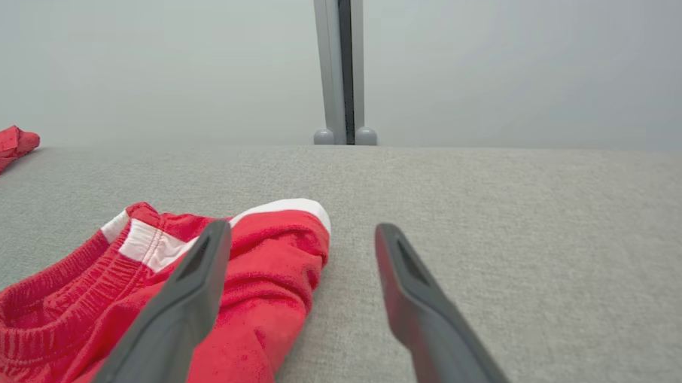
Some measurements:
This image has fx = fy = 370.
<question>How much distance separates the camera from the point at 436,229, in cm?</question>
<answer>25.4</answer>
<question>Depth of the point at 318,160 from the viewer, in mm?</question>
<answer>360</answer>
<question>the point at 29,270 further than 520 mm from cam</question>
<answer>no</answer>
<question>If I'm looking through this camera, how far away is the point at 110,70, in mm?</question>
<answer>671</answer>
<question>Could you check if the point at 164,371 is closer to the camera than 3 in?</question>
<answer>yes</answer>
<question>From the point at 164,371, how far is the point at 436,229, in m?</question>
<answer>0.216</answer>
